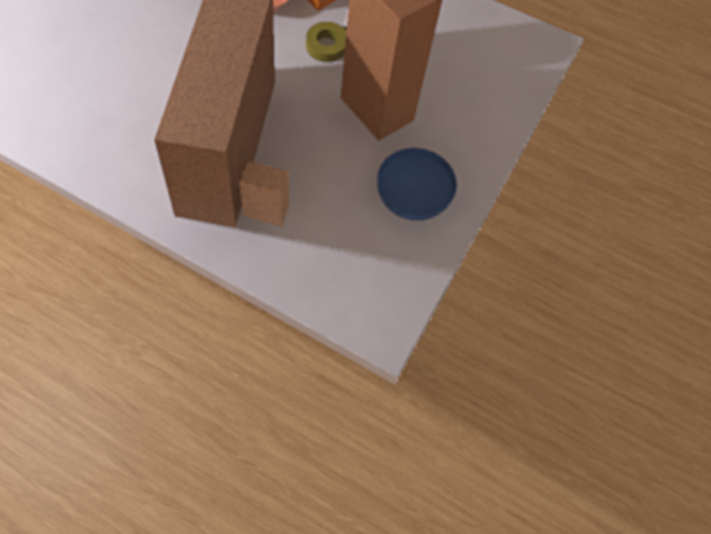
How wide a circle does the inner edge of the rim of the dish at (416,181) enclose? Approximately 0.104 meters
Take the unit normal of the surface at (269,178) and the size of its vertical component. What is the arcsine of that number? Approximately 89 degrees
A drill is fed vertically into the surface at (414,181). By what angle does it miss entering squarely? Approximately 0 degrees
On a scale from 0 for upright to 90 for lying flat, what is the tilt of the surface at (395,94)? Approximately 0 degrees
